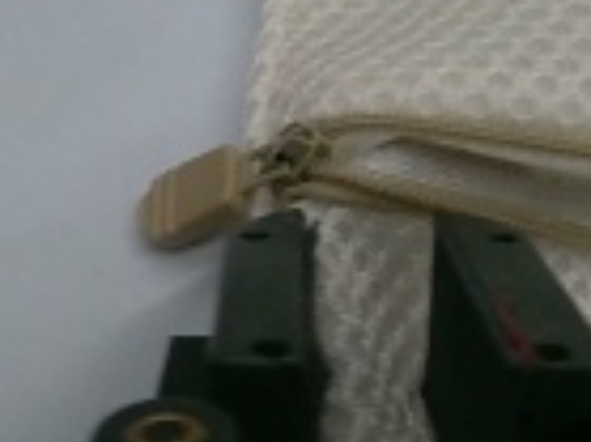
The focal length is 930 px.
Is the spot at pixel (512, 48) set back farther from the camera than the spot at pixel (74, 435)? (yes/no)
yes
Between the spot at pixel (201, 31) and the spot at pixel (40, 257), which is at greater depth?
the spot at pixel (201, 31)
What's the camera depth reading for the spot at pixel (278, 104)? Give it in centimetres. No need to be exact. Don't use digits.
thirteen centimetres
Next, the distance between the spot at pixel (512, 112) and the spot at pixel (201, 31). Give it in centimetres. No need to be exact. Don't use digits.
five centimetres
Range to the spot at pixel (512, 112)? Give it in centimetres. No need to be exact. Don't use digits.
twelve centimetres
What distance is the spot at pixel (342, 99) from the camera at? Give it in centimetres. No need to be exact. Don't use digits.
twelve centimetres
